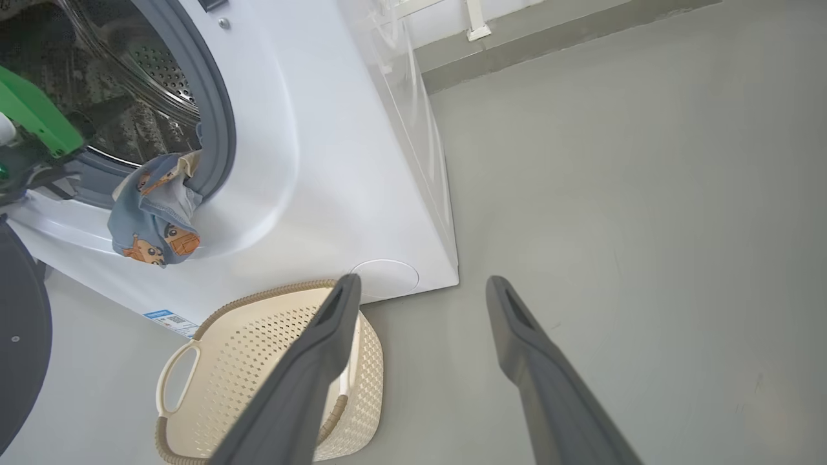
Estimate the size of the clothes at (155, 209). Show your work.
Actual size ≈ 12.3 cm
Endpoints: (155, 158), (155, 264)
Size in pixels = 264 - 158 = 106 px
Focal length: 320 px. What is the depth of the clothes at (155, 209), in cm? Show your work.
Distance from the camera = focal length × actual size / size in pixels = 320 × 12.3 / 106 = 37.1 cm
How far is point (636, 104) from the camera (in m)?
0.658
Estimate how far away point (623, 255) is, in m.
0.461
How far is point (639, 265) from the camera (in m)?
0.442
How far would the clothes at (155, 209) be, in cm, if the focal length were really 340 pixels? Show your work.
Distance from the camera = focal length × actual size / size in pixels = 340 × 12.3 / 106 = 39.5 cm
